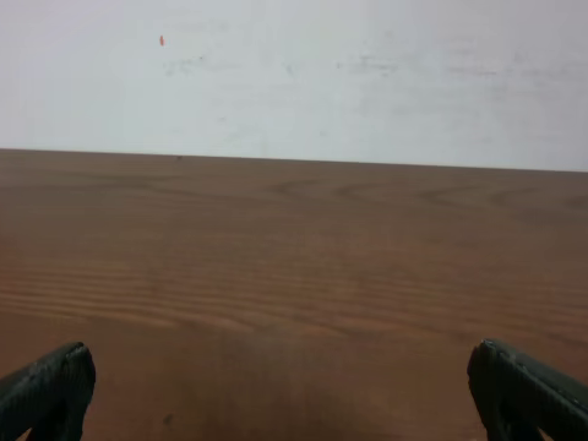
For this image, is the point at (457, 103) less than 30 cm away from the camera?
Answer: No
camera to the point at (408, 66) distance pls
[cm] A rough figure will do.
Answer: Depth: 55 cm.
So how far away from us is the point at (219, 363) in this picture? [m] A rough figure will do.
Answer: Roughly 0.29 m.
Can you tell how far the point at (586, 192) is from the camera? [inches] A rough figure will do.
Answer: Roughly 22 in.
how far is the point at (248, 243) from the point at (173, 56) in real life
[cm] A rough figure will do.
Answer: Straight line: 31 cm.
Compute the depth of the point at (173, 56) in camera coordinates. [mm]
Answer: Depth: 549 mm.
